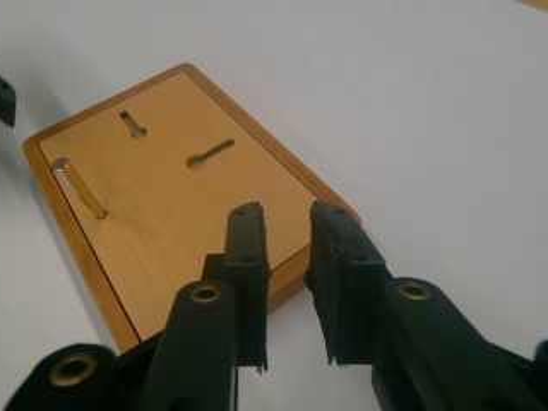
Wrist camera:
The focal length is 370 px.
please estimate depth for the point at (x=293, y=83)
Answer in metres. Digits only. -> 0.274
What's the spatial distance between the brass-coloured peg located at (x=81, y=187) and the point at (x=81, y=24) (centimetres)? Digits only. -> 22.5
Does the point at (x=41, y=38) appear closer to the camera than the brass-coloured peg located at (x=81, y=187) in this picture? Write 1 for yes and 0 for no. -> 0
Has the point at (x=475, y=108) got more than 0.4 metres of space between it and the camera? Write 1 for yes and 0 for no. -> 0
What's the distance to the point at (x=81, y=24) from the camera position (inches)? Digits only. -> 13.2
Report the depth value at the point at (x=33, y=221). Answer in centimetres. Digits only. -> 21.6
